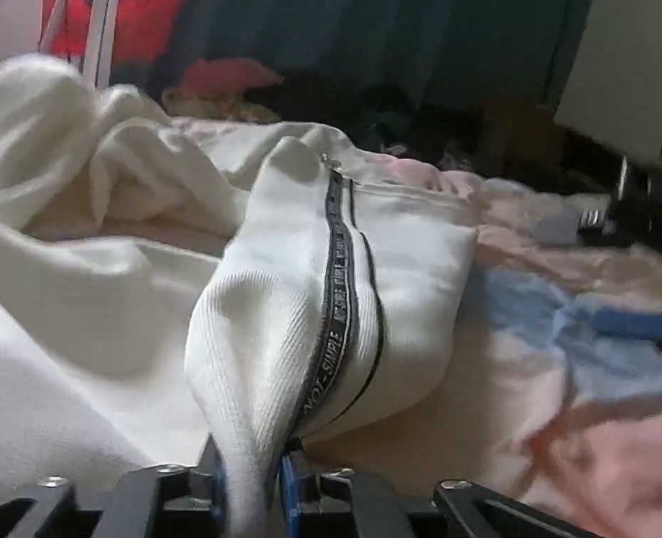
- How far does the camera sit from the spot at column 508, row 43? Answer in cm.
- approximately 197.7 cm
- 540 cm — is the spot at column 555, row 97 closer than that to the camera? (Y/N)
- Y
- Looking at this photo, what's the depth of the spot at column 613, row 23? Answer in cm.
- approximately 186.2 cm
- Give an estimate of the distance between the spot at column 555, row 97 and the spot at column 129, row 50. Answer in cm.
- approximately 182.5 cm
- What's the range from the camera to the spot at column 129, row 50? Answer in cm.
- approximately 116.1 cm
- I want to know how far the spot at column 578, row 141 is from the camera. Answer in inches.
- approximately 71.2 in
